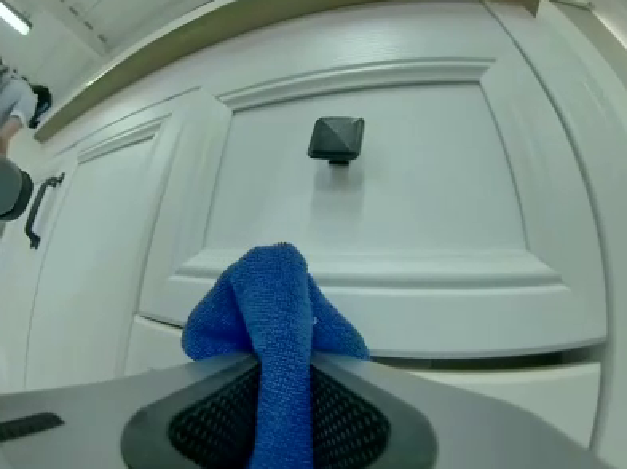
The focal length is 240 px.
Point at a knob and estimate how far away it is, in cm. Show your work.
Location: (337, 139)
Endpoints: (311, 135), (362, 144)
Apparent span = sqrt((362 - 311)^2 + (144 - 135)^2) = 52 px
True span: about 3.0 cm
Depth = focal length * true span / apparent span = 240 * 3.0 / 52 = 13.8 cm
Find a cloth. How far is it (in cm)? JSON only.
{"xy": [264, 308], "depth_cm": 9.6}
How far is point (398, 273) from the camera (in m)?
0.110
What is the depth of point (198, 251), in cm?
15.5
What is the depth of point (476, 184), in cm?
11.3
